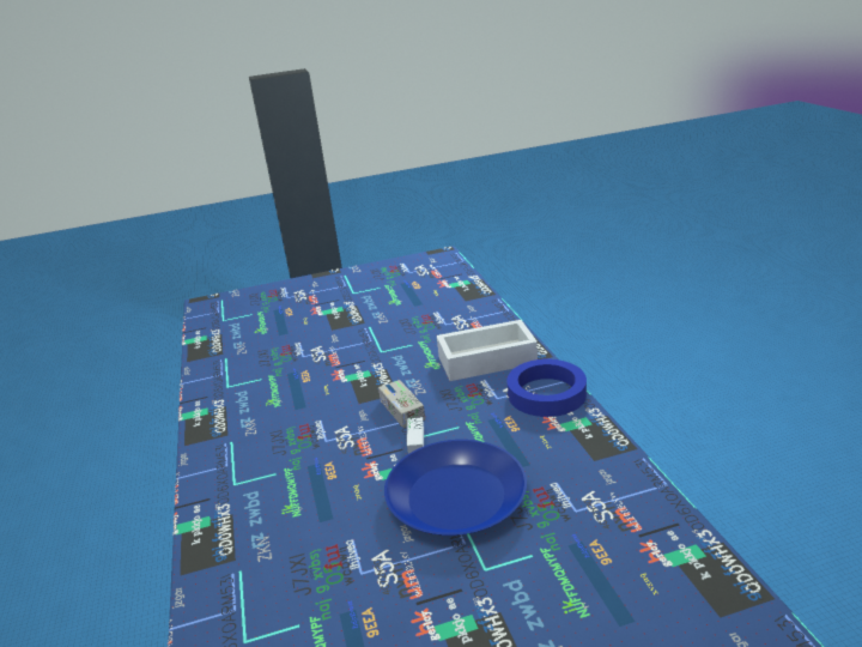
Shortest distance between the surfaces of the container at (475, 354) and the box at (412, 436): 11.6 centimeters
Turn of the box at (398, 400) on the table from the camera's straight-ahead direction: 24 deg
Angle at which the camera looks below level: 28 deg
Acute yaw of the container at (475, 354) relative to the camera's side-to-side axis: 12 deg
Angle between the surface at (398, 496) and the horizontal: 35 deg
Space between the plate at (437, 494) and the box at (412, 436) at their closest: 0.6 centimeters
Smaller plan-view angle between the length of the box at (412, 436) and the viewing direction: 2 deg
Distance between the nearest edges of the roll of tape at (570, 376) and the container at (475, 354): 2.7 centimeters
